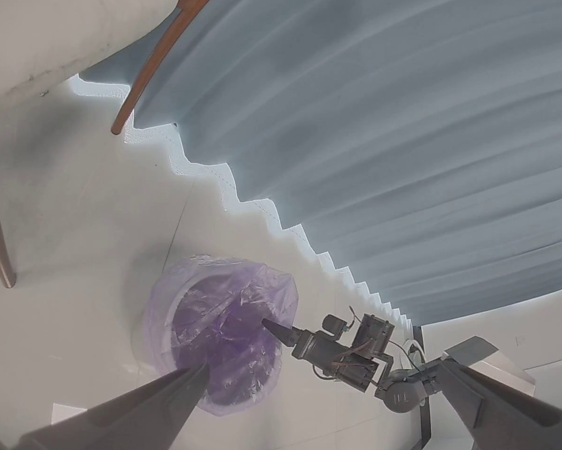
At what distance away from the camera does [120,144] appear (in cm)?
56.4

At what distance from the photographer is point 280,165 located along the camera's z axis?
0.737 meters

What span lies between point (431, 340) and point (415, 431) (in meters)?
0.823

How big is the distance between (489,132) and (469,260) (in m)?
0.721

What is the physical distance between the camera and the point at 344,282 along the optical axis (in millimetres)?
1248

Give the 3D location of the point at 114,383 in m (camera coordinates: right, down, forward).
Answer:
(-0.341, 0.296, 0.375)

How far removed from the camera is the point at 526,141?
1.568 ft

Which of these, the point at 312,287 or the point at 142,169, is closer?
the point at 142,169

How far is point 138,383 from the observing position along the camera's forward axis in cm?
41.0

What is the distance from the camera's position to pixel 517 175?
0.577 metres

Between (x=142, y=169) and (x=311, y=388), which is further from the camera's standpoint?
(x=311, y=388)

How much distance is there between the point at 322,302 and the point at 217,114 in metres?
0.837

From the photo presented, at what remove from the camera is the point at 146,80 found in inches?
17.23

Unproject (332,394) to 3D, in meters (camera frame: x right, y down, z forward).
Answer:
(0.191, 0.686, 0.834)

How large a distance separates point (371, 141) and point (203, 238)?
53.2 centimetres

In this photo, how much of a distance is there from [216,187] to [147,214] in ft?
0.845

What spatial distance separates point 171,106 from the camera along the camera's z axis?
0.586 m

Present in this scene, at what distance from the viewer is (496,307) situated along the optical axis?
142.0cm

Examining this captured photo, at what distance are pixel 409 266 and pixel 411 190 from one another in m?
0.509

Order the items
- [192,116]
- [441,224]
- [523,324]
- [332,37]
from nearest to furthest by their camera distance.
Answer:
[332,37]
[192,116]
[441,224]
[523,324]

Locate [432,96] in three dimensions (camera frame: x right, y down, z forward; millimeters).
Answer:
(359, -328, 493)

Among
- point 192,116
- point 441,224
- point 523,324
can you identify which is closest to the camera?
point 192,116

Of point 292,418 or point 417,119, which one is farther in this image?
point 292,418
